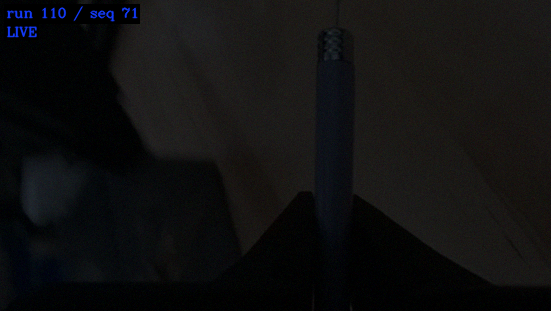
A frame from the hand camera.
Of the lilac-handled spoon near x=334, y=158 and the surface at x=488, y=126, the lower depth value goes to the lilac-handled spoon near x=334, y=158.
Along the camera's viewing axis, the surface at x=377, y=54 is 170 mm out.
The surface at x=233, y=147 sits 271 mm from the camera.
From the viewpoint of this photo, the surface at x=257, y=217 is 253 mm away.
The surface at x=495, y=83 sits 130 mm from the camera.
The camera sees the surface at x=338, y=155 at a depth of 84 mm.
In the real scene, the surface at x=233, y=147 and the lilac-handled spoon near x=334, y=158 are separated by 192 mm, point to point.
